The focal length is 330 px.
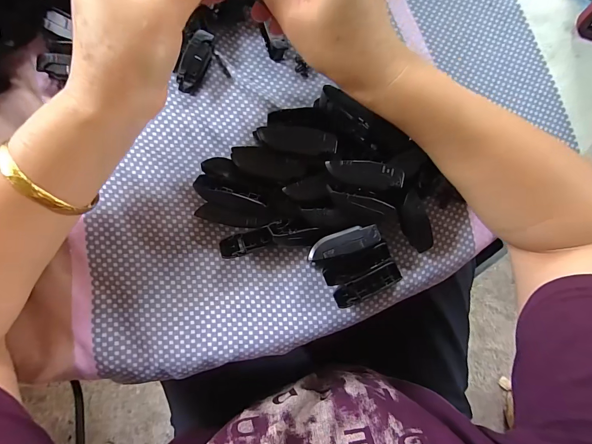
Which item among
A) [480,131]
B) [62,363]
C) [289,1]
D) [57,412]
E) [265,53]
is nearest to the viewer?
[289,1]

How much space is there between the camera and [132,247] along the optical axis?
0.252m

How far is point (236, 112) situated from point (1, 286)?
0.194 meters

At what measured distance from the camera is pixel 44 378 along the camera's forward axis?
0.244m

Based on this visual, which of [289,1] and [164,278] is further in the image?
[164,278]

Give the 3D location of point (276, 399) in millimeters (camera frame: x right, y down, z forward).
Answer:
(-17, 161, 300)

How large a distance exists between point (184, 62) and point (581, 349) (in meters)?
0.329

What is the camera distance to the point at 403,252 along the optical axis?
0.272 metres

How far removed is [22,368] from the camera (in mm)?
244

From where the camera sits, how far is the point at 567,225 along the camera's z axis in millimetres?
219

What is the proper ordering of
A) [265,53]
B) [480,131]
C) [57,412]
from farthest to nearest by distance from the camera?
[57,412] > [265,53] > [480,131]

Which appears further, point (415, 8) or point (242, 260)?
point (415, 8)

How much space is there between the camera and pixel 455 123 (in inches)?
8.18

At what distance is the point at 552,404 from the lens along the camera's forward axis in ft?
0.627

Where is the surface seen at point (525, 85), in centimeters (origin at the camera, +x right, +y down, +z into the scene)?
(21.2, -12.6, 29.8)

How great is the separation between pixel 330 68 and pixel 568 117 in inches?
10.00

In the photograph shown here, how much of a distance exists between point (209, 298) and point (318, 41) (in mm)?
193

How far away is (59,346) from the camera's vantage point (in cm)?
24.3

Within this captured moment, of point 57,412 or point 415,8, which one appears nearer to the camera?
point 415,8

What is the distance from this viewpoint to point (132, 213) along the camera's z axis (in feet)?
0.838

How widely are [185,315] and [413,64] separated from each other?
0.234m

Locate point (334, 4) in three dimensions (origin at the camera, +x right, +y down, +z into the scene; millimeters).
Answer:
(21, -116, 173)
